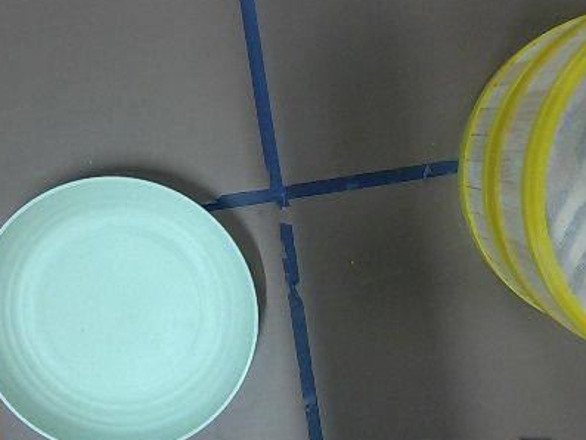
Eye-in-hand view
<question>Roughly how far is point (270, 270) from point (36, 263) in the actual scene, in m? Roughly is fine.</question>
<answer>Just about 0.17m.</answer>
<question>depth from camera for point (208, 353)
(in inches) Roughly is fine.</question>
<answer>Close to 20in.</answer>
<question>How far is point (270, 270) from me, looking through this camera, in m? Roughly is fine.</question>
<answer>Close to 0.50m.</answer>
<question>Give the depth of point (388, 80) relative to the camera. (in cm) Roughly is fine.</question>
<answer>Around 49cm.</answer>
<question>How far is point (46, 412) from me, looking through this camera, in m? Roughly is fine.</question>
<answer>The depth is 0.50m.</answer>
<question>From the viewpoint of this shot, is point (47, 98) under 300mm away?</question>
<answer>No.</answer>
